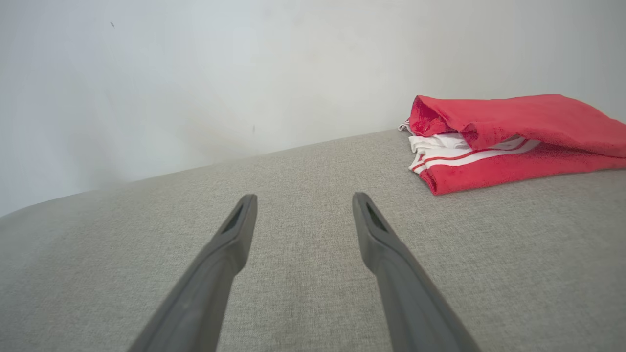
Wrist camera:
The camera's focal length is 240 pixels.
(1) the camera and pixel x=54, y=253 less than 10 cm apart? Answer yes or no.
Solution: no
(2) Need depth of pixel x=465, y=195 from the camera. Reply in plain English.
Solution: Its depth is about 20.0 cm.
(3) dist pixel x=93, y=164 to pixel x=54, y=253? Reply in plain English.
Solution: Straight line: 40.6 cm.
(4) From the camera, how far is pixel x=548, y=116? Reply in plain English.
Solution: 21.9 cm, roughly.
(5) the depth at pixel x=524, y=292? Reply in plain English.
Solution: 13.2 cm from the camera.
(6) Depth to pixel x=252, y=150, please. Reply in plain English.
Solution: 53.6 cm or so.
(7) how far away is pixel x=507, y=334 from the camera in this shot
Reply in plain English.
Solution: 11.8 cm or so.
